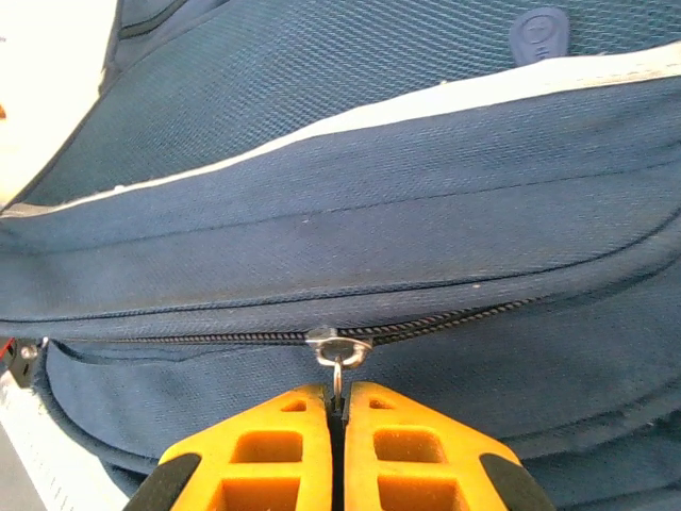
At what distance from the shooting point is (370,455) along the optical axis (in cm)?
6.3

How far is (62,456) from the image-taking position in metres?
0.333

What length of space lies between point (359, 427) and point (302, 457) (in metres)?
0.011

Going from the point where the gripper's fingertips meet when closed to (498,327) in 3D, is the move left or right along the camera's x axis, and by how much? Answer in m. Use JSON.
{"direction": "right", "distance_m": 0.035}

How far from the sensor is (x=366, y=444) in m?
0.066

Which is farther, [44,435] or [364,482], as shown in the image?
[44,435]

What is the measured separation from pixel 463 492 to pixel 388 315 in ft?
0.130

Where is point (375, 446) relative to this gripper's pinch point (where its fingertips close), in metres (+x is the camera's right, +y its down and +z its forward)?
(0.004, -0.004, -0.026)

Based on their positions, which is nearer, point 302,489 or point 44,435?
point 302,489

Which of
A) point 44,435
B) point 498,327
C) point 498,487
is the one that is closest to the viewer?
point 498,487

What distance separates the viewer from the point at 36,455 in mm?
348

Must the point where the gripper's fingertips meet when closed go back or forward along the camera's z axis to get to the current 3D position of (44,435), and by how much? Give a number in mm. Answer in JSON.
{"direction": "forward", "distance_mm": 252}

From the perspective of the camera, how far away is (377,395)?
8.3cm

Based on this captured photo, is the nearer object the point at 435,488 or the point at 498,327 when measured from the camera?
the point at 435,488

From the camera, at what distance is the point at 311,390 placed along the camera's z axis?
0.086 metres

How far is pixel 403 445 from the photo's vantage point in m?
0.072

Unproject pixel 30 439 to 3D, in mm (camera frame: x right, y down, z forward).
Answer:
(-269, 160, 355)

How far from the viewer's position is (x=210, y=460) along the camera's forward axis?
0.061 meters

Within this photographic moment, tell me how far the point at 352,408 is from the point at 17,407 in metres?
0.427

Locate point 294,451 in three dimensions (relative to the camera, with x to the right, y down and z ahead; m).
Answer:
(-0.008, 0.034, 0.072)

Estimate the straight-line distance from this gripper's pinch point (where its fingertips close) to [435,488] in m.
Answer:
0.037

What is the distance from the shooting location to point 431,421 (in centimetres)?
7.3

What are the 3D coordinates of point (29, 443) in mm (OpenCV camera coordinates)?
(-270, 163, 355)

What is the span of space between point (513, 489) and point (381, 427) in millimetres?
23

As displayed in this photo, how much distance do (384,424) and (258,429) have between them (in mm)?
22

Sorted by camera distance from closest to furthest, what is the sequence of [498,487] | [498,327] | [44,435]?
[498,487]
[498,327]
[44,435]
